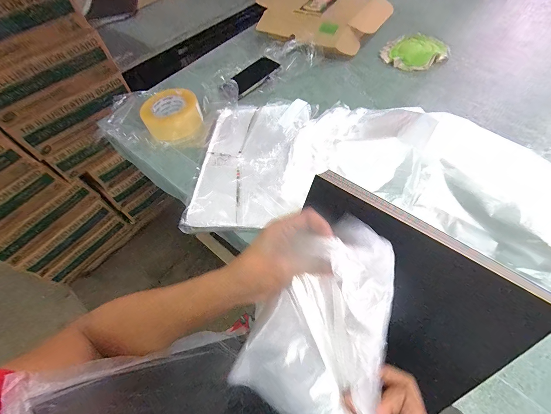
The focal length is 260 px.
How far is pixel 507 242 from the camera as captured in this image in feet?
1.122

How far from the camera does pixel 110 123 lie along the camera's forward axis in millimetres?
669

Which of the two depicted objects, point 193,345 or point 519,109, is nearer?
point 193,345

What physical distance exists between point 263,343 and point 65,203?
49.64 inches

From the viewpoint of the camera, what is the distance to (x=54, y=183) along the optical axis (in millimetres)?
1090

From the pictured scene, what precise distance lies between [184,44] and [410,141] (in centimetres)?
130.7

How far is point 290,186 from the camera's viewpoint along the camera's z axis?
1.541ft

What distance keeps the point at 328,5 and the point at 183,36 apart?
31.32 inches

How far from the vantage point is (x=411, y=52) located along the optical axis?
727mm

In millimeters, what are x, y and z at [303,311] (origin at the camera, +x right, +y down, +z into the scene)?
(28, 102, 258)

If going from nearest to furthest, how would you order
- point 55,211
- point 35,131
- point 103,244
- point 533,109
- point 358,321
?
point 358,321 → point 533,109 → point 35,131 → point 55,211 → point 103,244

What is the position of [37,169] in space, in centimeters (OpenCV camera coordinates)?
(-92.5, -14.7, 102.6)

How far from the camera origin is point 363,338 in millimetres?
196

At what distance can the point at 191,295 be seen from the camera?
0.957 feet

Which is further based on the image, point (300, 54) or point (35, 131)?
point (35, 131)

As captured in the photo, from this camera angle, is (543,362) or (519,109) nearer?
(543,362)

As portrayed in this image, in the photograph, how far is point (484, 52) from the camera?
28.53 inches

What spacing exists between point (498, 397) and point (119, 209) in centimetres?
149.6

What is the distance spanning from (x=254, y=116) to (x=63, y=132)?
2.800ft

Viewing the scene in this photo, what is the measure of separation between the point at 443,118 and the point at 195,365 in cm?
49.7

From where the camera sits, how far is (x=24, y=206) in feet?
3.434

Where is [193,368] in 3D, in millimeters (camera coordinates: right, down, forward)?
(-102, 201, 330)

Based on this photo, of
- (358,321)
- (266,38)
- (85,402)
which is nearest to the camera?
(358,321)
